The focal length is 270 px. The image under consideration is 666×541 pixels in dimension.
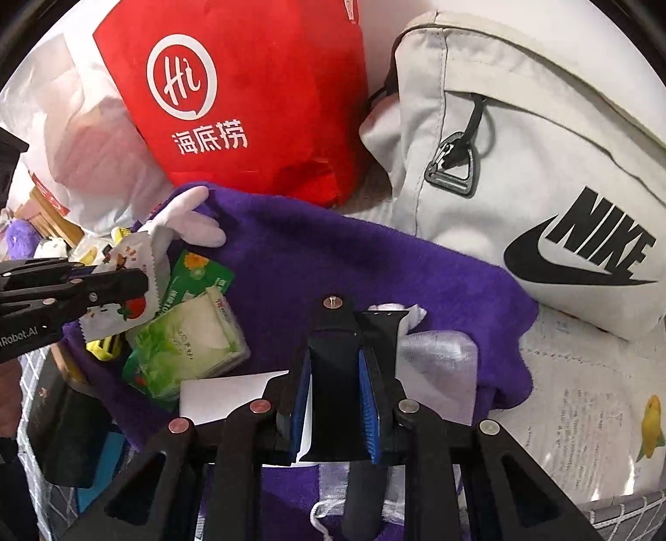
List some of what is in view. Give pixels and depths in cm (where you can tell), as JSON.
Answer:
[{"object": "green tissue pack", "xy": [189, 344], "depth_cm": 14.5}, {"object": "pale Nike bag", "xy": [545, 165], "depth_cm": 10.5}, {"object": "mesh pouch", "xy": [441, 357]}, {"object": "black strap", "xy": [333, 374], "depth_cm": 11.4}, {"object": "dark box", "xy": [68, 426]}]

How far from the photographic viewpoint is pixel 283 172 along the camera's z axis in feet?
0.680

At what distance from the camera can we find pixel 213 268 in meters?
0.207

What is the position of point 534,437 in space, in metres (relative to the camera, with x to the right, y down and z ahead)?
(0.132, 0.105, 0.110)

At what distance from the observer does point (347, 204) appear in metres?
0.250

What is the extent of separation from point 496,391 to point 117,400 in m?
0.242

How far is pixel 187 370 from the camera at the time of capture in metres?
0.139

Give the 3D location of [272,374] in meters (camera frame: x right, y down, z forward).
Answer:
(-0.031, 0.053, 0.127)

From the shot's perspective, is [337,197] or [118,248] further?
[337,197]

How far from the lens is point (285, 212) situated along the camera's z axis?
0.209 metres

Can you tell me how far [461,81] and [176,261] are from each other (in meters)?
0.268

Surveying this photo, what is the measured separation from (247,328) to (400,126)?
0.598 ft

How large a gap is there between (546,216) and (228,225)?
0.255 metres

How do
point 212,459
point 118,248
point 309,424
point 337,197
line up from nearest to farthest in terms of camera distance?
1. point 212,459
2. point 309,424
3. point 118,248
4. point 337,197

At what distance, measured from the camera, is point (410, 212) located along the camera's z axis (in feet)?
0.579

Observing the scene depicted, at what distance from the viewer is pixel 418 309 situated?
166mm

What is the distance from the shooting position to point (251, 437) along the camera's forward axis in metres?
0.062
